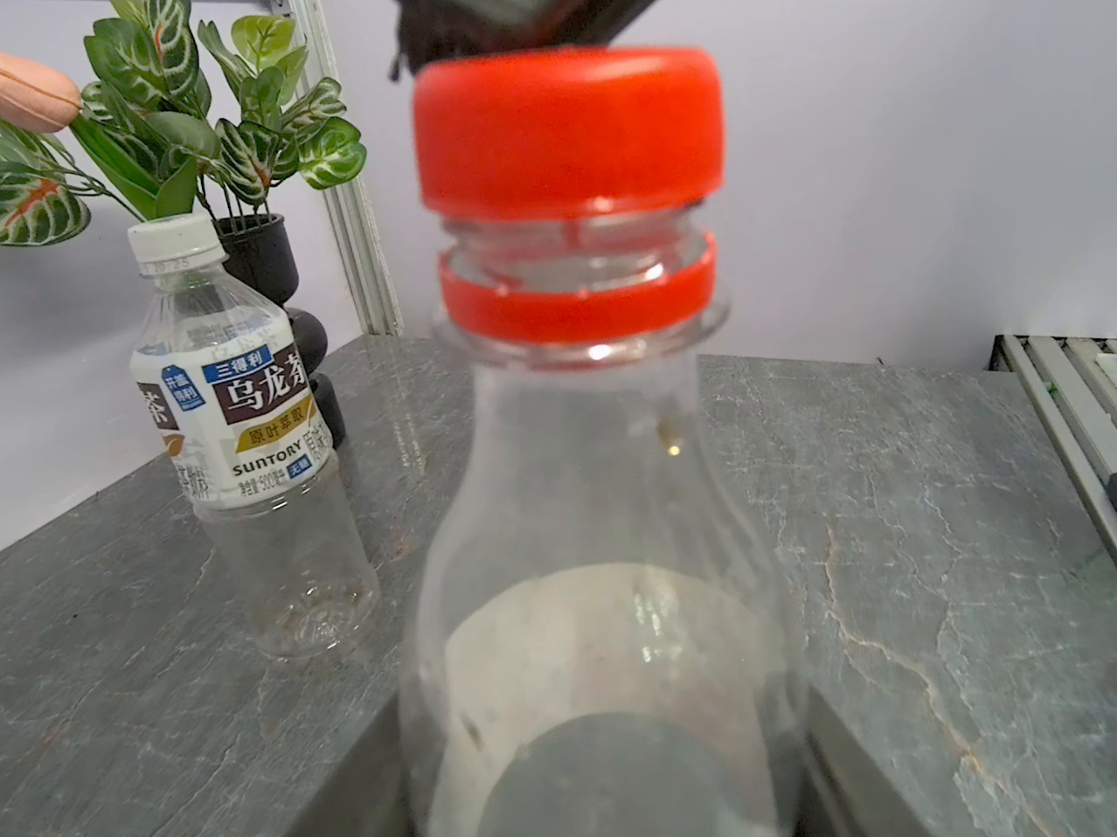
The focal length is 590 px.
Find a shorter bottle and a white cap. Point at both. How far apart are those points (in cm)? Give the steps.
Shorter bottle: at (215, 360), depth ≈ 24.0 cm
White cap: at (174, 243), depth ≈ 23.5 cm
Gap across the image ≈ 4.6 cm
Depth gap = 24.0 - 23.5 = 0.5 cm
Total distance = √(gap across the image² + depth gap²) = √(4.6² + 0.5²) = 4.6 cm
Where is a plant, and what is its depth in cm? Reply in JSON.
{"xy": [17, 185], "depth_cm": 37.2}
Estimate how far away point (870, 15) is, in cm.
48.9
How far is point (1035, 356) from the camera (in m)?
0.516
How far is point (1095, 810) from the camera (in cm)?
21.5
